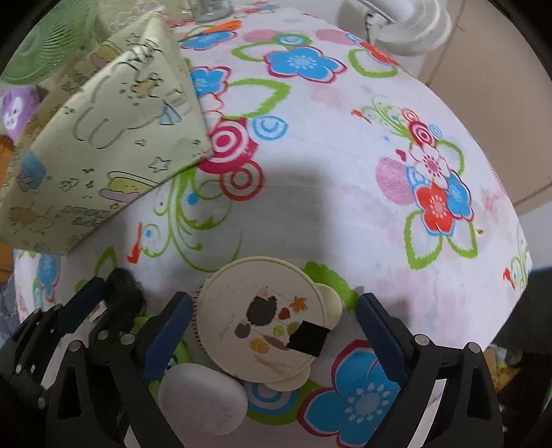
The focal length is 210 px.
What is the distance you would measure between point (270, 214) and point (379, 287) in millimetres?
81

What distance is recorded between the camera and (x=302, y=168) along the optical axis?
0.443 ft

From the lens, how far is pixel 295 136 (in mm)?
141

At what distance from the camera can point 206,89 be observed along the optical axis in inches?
6.46

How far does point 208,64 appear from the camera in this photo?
0.177 metres

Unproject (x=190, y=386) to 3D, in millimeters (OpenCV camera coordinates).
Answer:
(-45, 81, 86)

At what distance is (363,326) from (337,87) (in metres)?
0.189

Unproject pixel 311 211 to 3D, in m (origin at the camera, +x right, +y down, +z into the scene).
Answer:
(0.023, -0.015, 0.128)

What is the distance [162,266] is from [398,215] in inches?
6.36

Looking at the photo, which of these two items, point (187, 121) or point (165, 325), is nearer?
point (165, 325)

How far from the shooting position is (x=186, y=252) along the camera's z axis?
12.9 cm

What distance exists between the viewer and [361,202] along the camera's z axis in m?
0.127

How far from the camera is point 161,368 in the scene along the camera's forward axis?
65mm

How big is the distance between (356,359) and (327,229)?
0.083 metres

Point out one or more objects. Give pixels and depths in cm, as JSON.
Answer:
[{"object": "white oval stone", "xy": [204, 400], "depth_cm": 8.5}, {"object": "flower-print worktop", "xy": [328, 155], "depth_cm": 13.5}]

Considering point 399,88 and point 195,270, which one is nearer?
point 195,270

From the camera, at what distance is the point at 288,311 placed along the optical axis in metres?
0.109

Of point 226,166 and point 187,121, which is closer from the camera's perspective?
point 187,121
